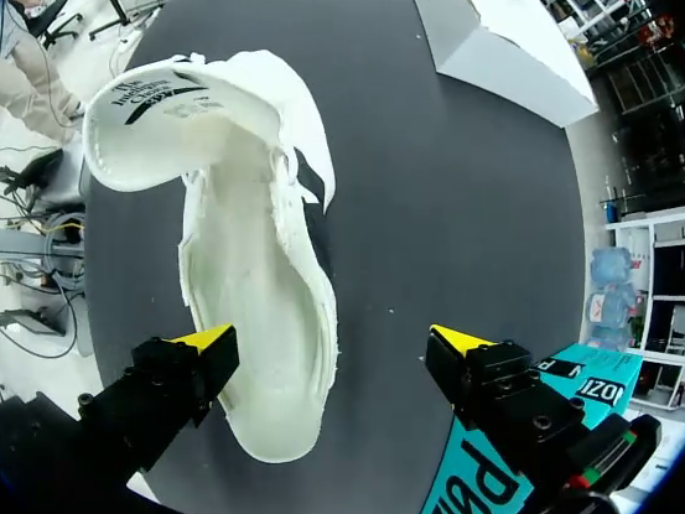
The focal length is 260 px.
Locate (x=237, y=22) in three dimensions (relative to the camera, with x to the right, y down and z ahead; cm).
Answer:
(-12.7, -28.1, 20.2)

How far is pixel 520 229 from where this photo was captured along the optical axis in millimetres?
269

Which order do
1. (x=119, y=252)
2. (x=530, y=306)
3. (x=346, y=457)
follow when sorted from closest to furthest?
(x=119, y=252)
(x=346, y=457)
(x=530, y=306)

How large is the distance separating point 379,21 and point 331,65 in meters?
0.12

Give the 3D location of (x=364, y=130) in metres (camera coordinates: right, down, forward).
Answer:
(0.022, -0.121, 0.231)

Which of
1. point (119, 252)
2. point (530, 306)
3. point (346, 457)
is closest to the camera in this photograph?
point (119, 252)

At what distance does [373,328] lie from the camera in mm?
231

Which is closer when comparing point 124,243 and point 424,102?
point 124,243

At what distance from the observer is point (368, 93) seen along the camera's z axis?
232mm

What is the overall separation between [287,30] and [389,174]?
21.4 centimetres

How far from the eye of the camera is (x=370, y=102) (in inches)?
9.16

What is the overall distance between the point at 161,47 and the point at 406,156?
1.083ft

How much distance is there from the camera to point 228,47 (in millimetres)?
202

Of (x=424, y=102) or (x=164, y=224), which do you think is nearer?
(x=164, y=224)

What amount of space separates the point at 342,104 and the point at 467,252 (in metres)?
0.20

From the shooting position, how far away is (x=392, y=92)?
0.24 metres

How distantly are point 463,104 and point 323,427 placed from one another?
1.292 feet

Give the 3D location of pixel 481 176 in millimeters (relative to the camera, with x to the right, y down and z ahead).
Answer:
(158, -88, 258)

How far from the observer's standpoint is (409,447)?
24.0 cm

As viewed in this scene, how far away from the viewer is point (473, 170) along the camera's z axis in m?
0.26

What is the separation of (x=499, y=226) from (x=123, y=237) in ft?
1.30

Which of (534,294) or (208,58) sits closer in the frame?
(208,58)

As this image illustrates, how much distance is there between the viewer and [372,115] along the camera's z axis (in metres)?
0.23
